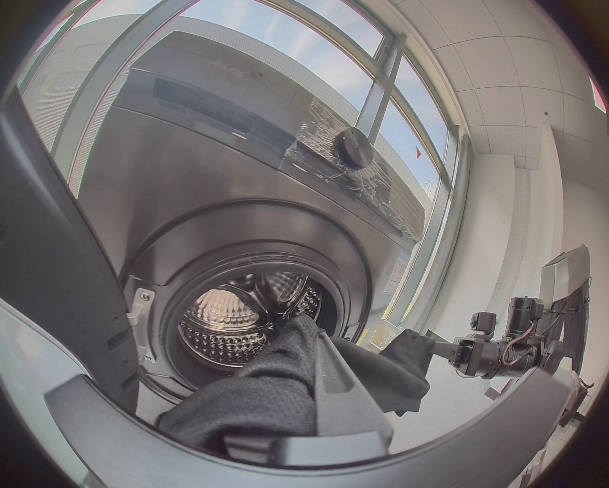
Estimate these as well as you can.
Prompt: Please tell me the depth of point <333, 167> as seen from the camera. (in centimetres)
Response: 19.5 centimetres.

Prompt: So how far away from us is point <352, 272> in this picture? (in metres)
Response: 0.282 metres.

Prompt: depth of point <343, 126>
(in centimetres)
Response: 19.7 centimetres.

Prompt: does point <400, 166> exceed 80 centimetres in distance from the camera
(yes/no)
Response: Yes.

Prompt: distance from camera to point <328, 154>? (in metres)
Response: 0.186 metres.

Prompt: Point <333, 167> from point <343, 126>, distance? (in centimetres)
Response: 7.0 centimetres.

